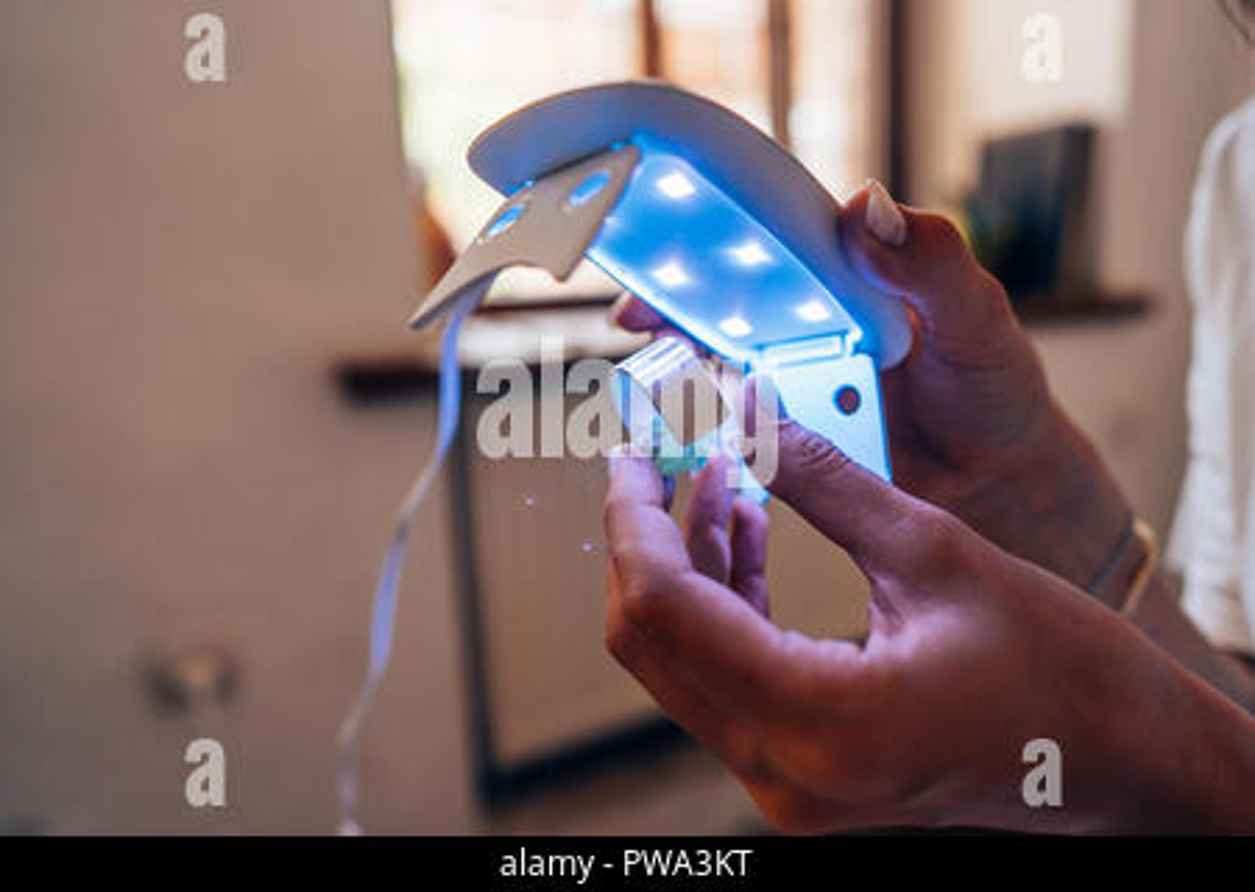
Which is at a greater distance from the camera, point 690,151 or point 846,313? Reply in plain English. Comparing how far point 690,151 and point 846,313 are from the camera, the farther is point 846,313.
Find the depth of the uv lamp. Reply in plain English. The camera sees the uv lamp at a depth of 24.5 cm.
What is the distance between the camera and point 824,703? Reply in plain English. The estimated depth of point 824,703 from the camera is 20.5 cm.
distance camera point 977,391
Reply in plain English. The range from the camera to point 977,391 is 33.2 cm.
